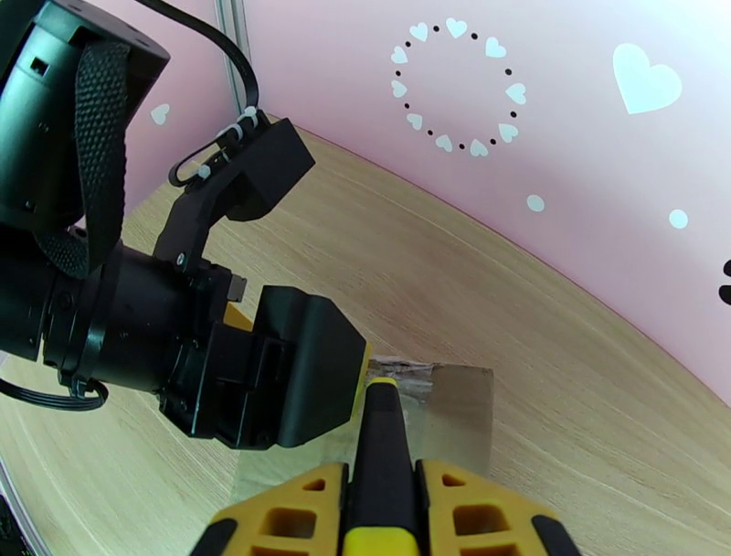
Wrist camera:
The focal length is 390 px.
Between the yellow-black utility knife near (384, 449) and the box near (457, 412), how far is it?
(A) 7.9in
(B) 11.5in
B
Give me the range from the camera to the box near (457, 412).
(A) 13.8in
(B) 8.8in
(C) 5.6in
(D) 3.5in
A
Which of the spot at pixel (397, 17) or the yellow-black utility knife near (384, 449) is the shorter distance from the camera?
(A) the yellow-black utility knife near (384, 449)
(B) the spot at pixel (397, 17)
A
Which is farther from the spot the photo was taken from, the spot at pixel (592, 101) or the spot at pixel (130, 236)?
(A) the spot at pixel (130, 236)
(B) the spot at pixel (592, 101)
A
